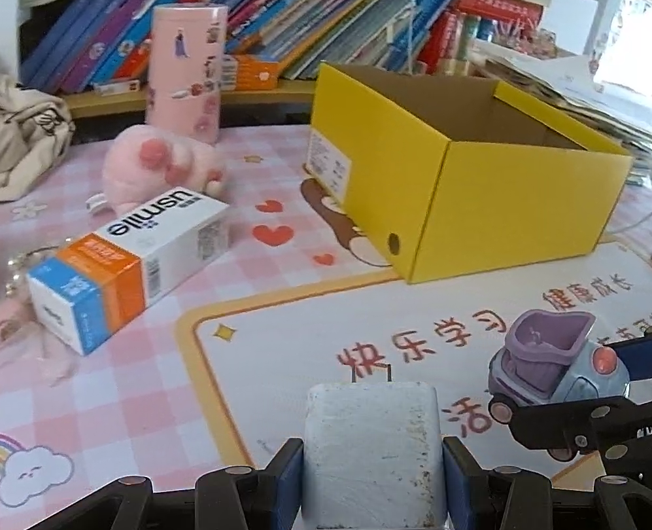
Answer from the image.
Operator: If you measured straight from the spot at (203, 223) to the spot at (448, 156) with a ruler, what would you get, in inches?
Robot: 6.7 in
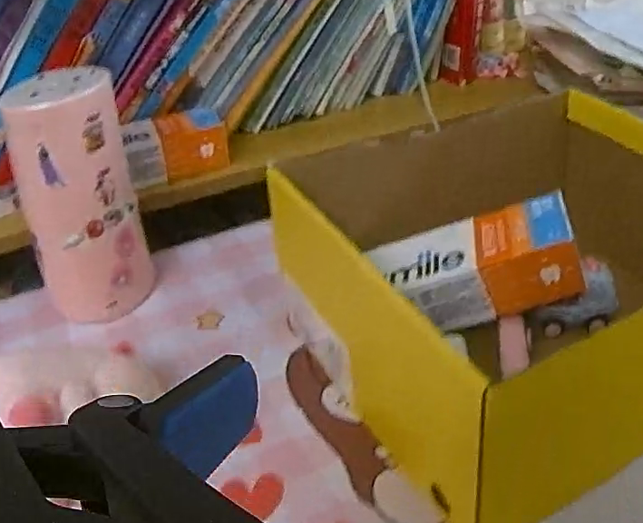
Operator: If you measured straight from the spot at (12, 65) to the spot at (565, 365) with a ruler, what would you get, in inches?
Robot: 19.1 in
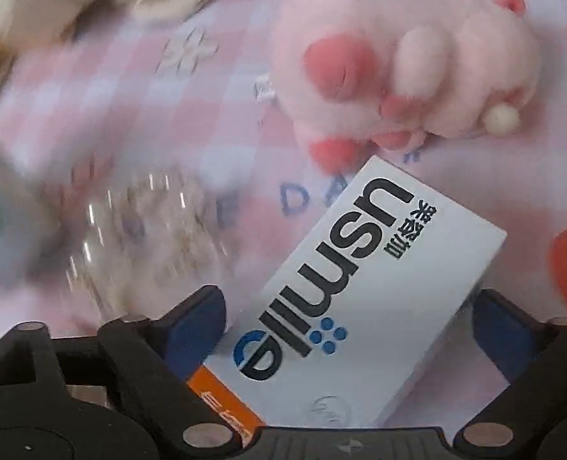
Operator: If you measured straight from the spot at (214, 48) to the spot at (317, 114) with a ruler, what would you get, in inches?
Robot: 4.7 in
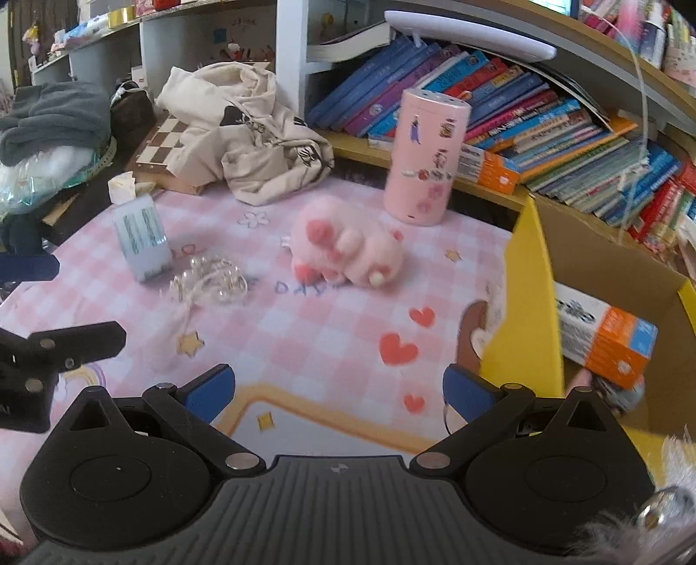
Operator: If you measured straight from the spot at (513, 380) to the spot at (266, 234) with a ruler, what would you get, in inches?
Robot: 11.7 in
